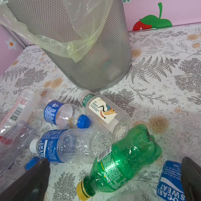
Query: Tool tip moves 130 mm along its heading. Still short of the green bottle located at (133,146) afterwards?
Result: no
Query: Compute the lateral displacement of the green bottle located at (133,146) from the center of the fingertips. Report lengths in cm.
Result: 3.1 cm to the right
